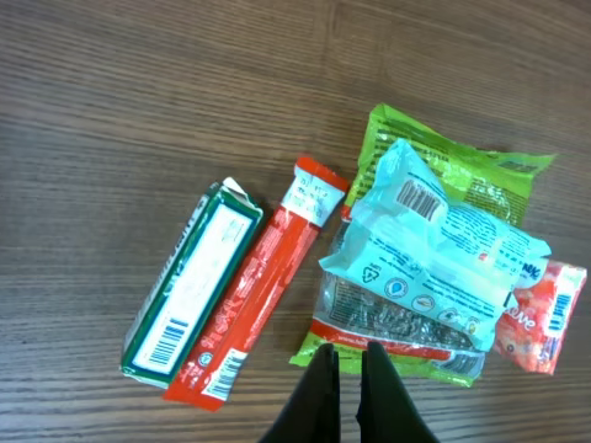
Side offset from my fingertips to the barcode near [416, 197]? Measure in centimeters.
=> right: 3.4
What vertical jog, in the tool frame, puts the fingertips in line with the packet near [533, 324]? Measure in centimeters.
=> down: 10.0
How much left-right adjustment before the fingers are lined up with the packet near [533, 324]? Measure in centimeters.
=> right: 11.7
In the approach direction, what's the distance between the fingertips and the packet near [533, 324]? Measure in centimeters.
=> 13.1
